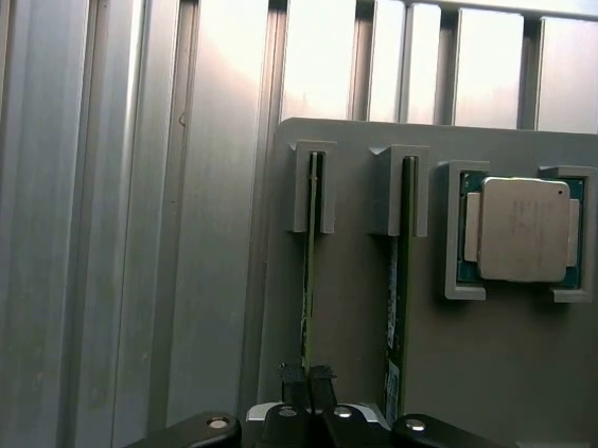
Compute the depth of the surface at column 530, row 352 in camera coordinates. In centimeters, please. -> Around 19.0 centimeters.
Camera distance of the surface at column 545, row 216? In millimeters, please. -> Around 176 millimeters.
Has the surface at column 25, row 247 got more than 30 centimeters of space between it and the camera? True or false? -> False.
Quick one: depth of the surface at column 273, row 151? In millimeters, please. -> Around 187 millimeters.
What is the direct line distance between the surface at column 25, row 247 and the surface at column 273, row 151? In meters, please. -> Around 0.116 meters.
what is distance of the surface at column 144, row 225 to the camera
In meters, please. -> Around 0.182 meters.
